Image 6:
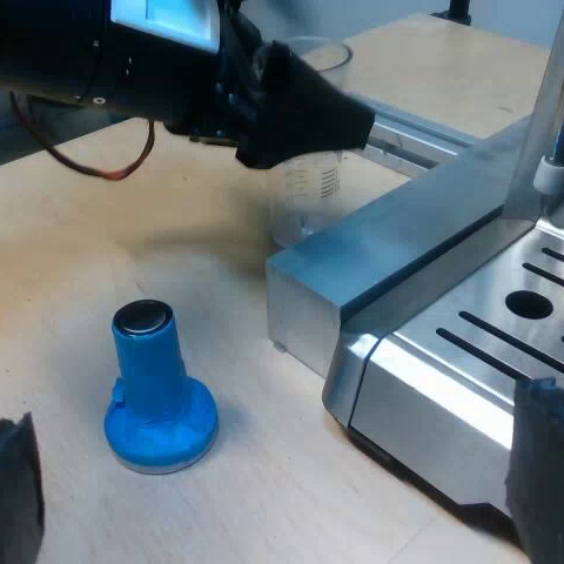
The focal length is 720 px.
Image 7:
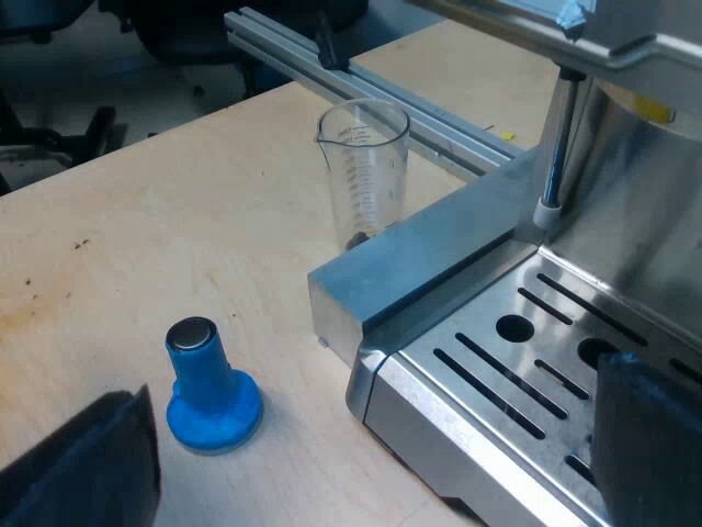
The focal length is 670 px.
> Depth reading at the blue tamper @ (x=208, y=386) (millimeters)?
339 millimetres
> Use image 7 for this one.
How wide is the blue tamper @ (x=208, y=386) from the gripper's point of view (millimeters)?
44 millimetres
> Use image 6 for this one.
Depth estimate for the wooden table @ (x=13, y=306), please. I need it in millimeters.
407 millimetres
